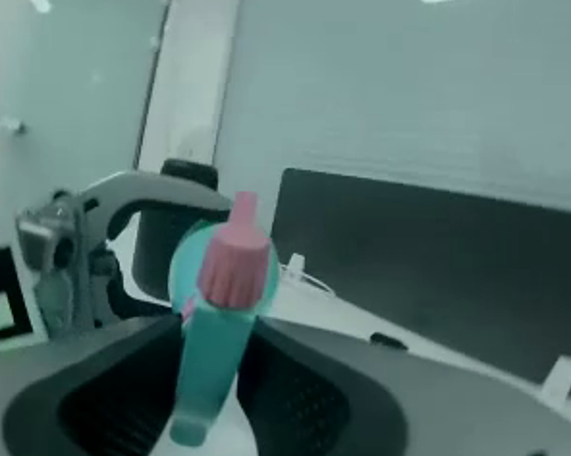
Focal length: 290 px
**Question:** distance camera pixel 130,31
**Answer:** Roughly 1.38m

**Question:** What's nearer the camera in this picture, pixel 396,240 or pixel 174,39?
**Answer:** Pixel 396,240

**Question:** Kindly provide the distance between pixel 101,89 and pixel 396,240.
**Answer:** Roughly 1.76m

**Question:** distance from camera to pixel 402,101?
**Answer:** Roughly 0.58m

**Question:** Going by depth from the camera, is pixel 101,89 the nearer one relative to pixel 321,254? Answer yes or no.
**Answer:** No

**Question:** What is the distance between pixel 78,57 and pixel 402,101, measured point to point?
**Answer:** Roughly 1.78m

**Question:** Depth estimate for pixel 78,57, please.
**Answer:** Roughly 1.25m

